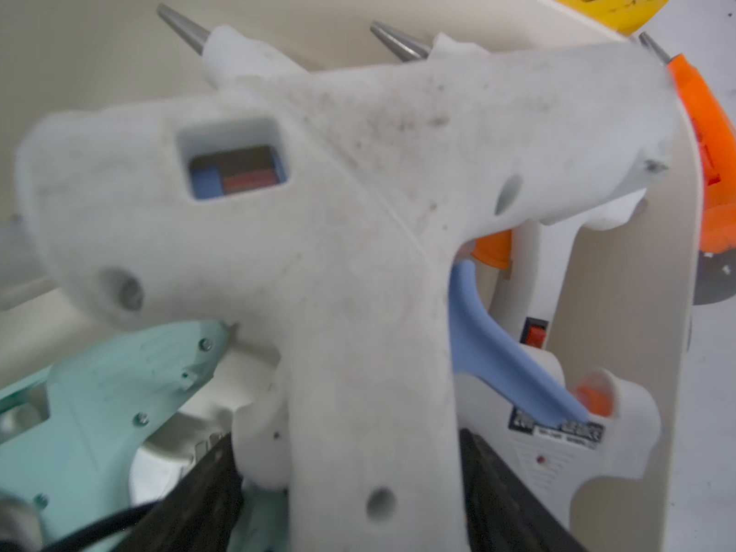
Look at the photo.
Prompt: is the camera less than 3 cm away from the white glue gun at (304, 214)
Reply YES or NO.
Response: NO

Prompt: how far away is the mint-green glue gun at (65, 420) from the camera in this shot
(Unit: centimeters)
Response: The depth is 10.2 cm.

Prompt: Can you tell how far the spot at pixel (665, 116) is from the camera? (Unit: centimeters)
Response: Estimated at 7.7 cm.

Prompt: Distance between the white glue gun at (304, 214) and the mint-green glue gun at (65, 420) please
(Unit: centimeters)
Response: Around 12.0 cm, point to point.

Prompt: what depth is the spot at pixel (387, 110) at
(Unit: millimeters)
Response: Somewhere near 61 mm.

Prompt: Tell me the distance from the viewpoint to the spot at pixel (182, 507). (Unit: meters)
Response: 0.064 m.

